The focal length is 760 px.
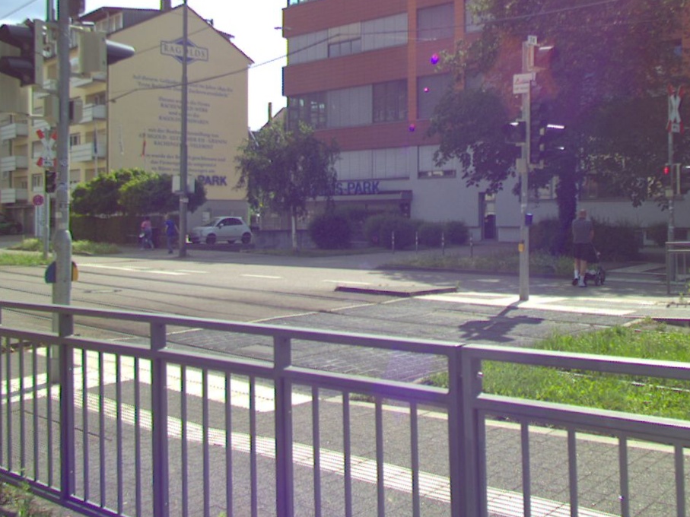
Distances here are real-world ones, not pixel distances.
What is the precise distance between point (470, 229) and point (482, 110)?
16.5 metres

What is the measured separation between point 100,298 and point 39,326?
3928 millimetres

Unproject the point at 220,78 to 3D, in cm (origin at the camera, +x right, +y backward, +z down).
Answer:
(-1025, -6218, -1445)

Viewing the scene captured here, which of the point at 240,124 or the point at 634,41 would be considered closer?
the point at 634,41

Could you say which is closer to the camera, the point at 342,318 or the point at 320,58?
the point at 342,318

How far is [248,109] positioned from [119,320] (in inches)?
2139

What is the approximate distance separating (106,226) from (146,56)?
19.7 metres

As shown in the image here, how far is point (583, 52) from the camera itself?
24409 mm

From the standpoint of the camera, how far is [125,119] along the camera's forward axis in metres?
56.8

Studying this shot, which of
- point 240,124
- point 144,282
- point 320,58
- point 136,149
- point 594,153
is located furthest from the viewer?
point 240,124

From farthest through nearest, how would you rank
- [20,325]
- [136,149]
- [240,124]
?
[240,124] > [136,149] > [20,325]

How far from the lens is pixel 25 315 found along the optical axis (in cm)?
1222

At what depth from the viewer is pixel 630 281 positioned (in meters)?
19.9

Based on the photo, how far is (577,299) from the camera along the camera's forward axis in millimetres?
14174

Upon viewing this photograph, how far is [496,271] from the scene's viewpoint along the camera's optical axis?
21897 mm

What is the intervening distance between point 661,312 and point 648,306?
129 centimetres

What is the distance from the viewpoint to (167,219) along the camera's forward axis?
34.5m

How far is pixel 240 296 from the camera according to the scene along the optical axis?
49.4 ft

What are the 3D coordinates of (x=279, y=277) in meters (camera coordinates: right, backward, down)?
(-1.80, -21.39, 0.48)

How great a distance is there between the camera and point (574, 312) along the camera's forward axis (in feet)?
38.8

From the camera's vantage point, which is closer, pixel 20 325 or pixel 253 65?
pixel 20 325

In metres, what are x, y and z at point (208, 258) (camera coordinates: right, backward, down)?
(-5.75, -32.53, -0.01)

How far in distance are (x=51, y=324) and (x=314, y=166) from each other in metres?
20.5
